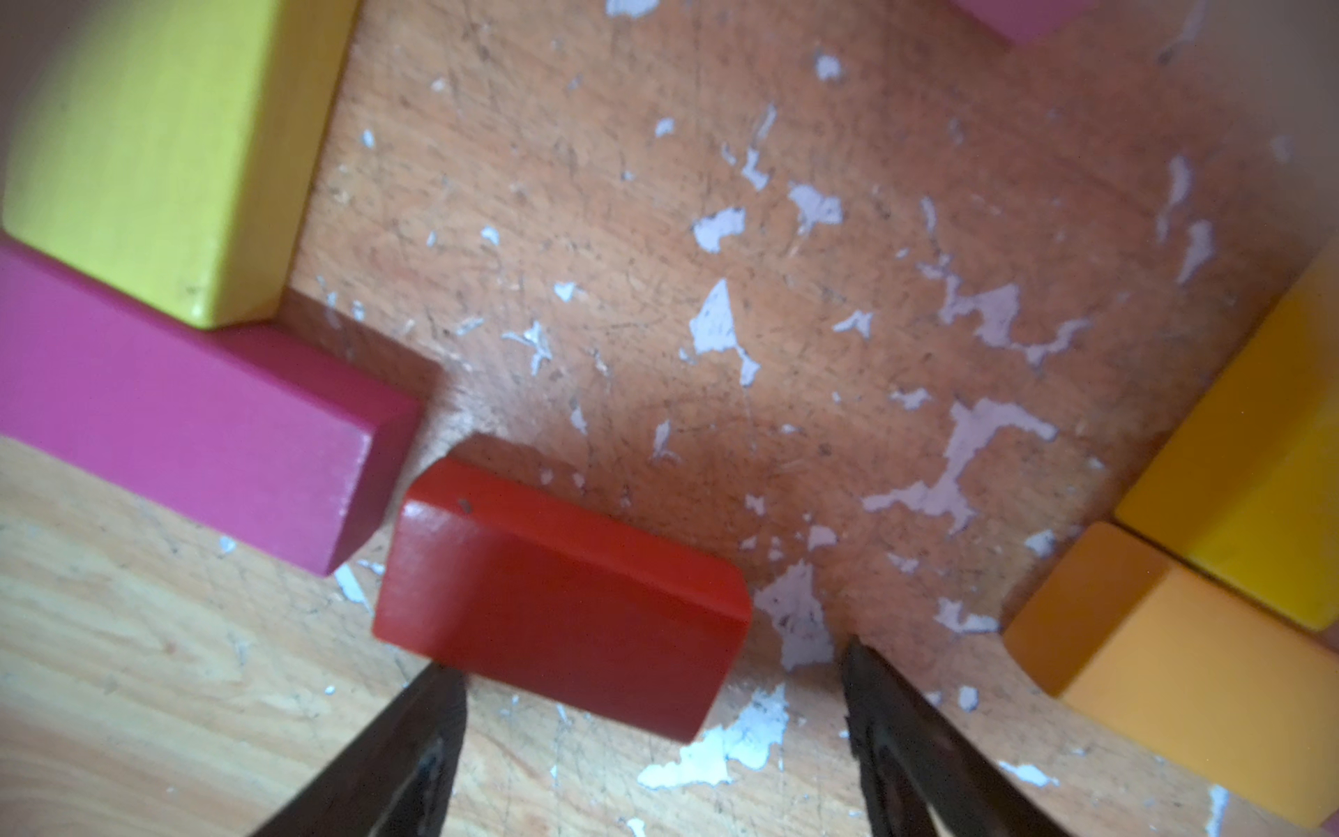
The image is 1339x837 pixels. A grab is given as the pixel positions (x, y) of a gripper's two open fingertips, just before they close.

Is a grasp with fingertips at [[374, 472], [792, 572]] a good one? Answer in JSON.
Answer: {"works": false, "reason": "blocked"}

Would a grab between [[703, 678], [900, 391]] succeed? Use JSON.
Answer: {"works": false, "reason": "finger_hits_object"}

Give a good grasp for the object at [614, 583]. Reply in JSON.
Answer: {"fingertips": [[529, 698], [616, 459]]}

